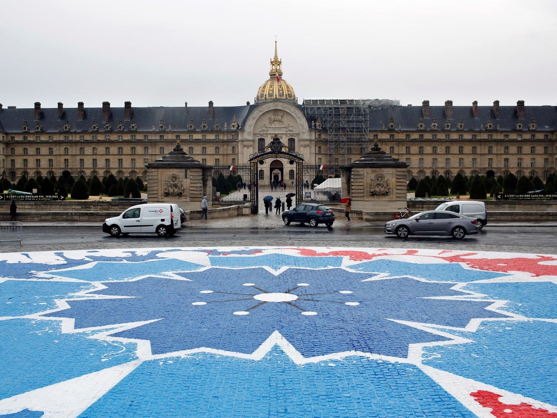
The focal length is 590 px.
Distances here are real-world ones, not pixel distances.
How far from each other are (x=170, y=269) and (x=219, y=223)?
49.6 feet

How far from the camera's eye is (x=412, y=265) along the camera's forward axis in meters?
15.3

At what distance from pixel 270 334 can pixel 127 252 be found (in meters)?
10.2

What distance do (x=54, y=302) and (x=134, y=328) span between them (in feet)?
8.44

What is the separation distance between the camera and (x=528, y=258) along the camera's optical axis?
1667 cm

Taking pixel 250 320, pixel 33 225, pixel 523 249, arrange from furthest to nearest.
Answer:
pixel 33 225 > pixel 523 249 > pixel 250 320

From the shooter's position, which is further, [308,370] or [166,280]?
[166,280]

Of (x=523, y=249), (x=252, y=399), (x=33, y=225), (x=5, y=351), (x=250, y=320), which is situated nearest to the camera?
(x=252, y=399)

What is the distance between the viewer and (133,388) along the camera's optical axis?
6698 millimetres

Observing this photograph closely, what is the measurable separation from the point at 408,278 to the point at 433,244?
7600mm

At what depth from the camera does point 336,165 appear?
128 feet

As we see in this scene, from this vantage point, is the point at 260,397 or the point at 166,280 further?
the point at 166,280

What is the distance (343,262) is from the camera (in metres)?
15.7

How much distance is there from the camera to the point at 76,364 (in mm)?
7493

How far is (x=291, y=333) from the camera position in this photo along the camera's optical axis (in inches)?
350

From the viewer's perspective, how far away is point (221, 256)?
669 inches

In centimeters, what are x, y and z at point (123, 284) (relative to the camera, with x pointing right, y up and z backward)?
(-338, -164, -1272)

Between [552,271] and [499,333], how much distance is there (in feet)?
21.5

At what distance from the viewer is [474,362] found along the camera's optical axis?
7590 millimetres

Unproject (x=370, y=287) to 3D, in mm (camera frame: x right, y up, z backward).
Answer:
(1946, -1661, -12398)

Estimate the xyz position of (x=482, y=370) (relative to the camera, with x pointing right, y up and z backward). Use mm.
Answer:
(2527, -1995, -7297)

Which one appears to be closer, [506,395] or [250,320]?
[506,395]

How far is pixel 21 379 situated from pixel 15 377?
0.36 feet
